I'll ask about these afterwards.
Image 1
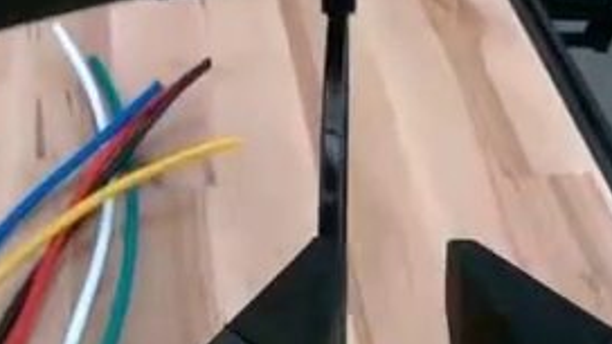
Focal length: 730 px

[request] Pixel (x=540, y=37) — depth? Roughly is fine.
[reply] 40 cm, roughly.
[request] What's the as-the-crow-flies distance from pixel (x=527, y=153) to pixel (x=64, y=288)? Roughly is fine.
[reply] approx 21 cm
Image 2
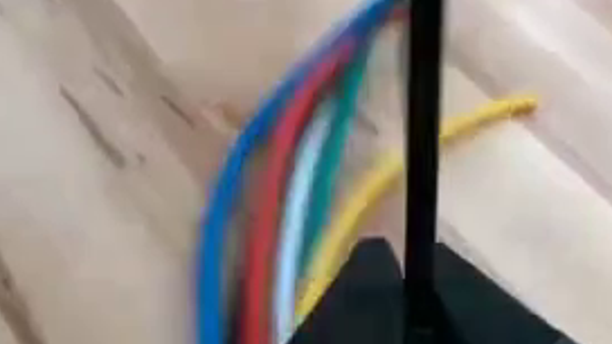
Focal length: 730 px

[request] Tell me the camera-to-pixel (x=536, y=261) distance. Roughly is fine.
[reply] 19 cm, roughly.
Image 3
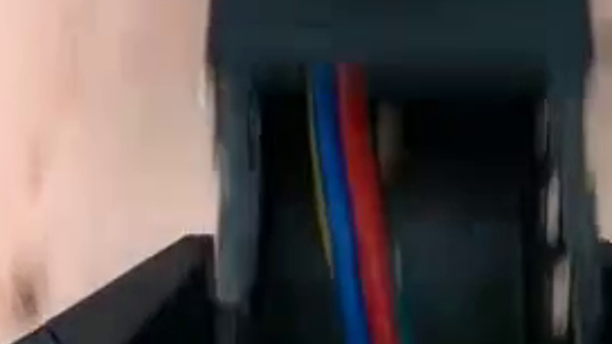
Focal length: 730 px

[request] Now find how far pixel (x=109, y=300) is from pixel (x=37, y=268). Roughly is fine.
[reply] Looks like 7 cm.
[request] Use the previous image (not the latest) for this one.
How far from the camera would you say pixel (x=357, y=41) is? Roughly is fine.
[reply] Around 23 cm.
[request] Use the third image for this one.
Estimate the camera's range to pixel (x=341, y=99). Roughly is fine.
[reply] Its depth is about 11 cm.
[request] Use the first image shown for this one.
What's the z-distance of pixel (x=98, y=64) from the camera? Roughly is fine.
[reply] 34 cm.
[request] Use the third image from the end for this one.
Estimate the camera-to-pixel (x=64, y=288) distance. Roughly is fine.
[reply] Close to 27 cm.
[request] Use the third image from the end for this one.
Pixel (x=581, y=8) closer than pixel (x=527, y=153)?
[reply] nope
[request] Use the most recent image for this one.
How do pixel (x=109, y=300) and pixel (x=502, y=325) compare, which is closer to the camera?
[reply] That would be pixel (x=109, y=300).
